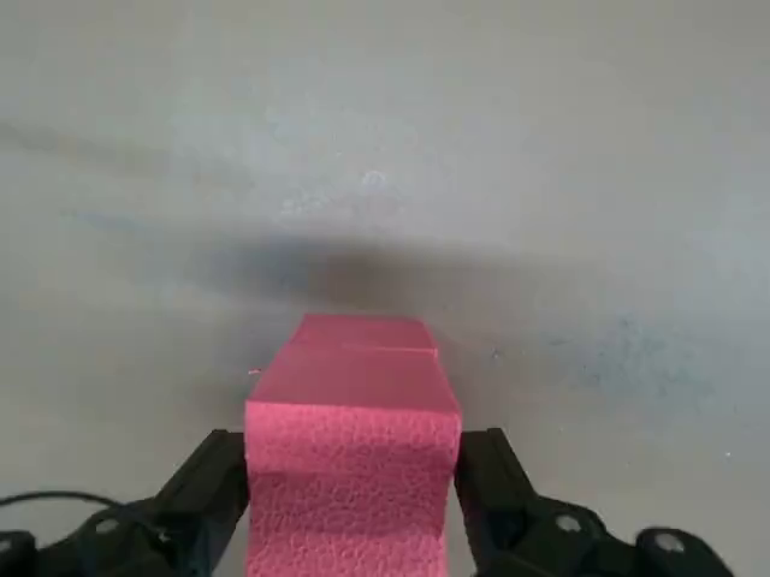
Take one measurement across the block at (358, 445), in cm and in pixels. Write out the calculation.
Physical size ≈ 5.3 cm
Edges: (246, 445), (457, 445)
Size in the image = 457 − 246 = 211 px
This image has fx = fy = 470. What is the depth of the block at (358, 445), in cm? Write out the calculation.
Depth = focal length × physical size ÷ size in the image = 470 × 5.3 ÷ 211 = 11.8 cm
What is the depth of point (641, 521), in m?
0.276
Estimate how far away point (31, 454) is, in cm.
24.8
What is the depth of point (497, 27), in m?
0.227
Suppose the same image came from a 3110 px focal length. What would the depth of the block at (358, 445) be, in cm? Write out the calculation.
Depth = focal length × physical size ÷ size in the image = 3110 × 5.3 ÷ 211 = 78.1 cm
